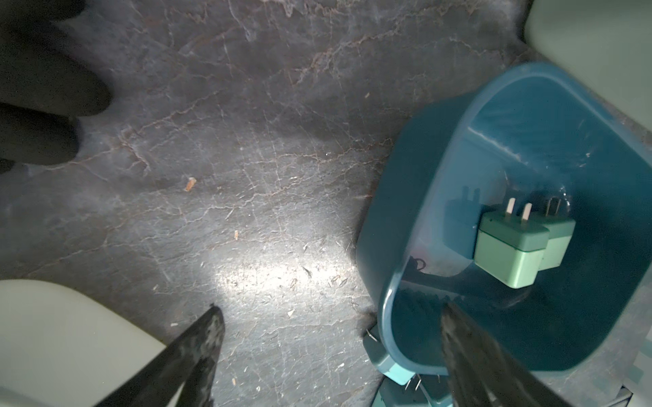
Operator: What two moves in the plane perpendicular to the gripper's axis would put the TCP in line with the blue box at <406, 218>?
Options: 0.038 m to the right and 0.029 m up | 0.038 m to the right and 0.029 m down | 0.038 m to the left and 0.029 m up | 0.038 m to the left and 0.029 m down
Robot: 0.038 m to the right and 0.029 m up
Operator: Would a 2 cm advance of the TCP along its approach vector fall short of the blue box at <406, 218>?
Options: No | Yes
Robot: Yes
